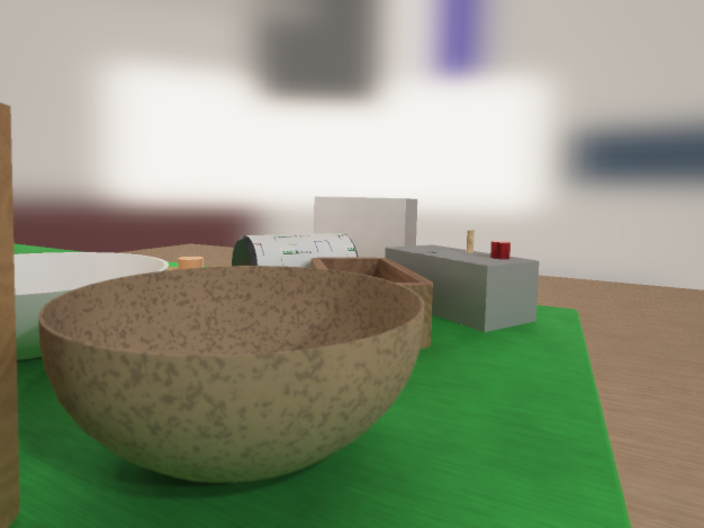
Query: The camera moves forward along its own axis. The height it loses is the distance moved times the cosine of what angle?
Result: 81°.
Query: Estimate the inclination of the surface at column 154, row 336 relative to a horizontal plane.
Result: 60°.
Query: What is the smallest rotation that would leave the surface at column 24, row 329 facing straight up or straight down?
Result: 53°.
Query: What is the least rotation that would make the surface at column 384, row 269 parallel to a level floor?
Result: 89°.
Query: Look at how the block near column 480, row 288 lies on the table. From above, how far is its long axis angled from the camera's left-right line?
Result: 56°.
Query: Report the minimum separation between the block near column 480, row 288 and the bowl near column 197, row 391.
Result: 149 mm.
